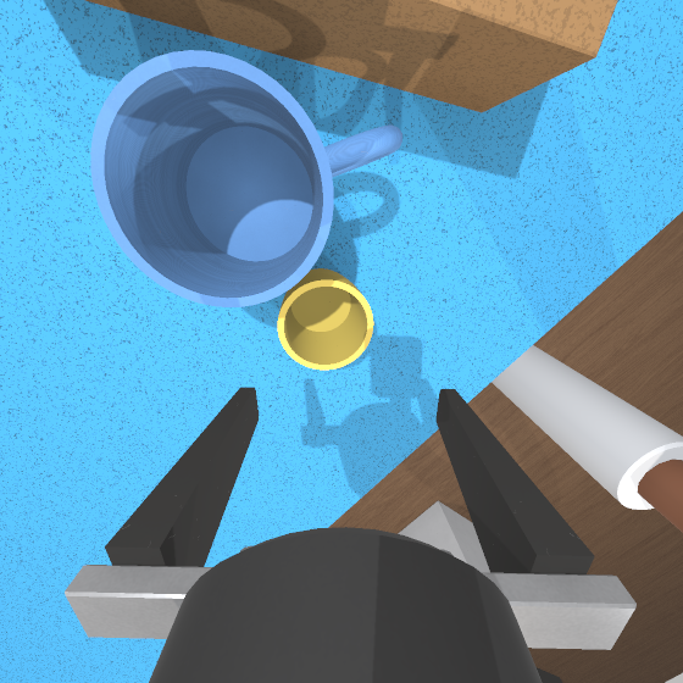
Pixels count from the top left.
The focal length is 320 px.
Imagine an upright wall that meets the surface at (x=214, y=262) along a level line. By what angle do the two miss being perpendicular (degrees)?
90 deg
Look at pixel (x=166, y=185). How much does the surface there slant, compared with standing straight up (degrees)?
0 deg
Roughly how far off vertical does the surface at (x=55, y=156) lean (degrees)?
90 deg
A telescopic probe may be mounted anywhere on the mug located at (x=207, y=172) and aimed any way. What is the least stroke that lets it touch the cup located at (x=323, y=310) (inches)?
0.4 in
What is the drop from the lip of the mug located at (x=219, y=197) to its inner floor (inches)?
3.4 in
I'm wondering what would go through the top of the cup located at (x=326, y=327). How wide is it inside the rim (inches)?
1.8 in
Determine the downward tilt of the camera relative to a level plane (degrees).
66 deg
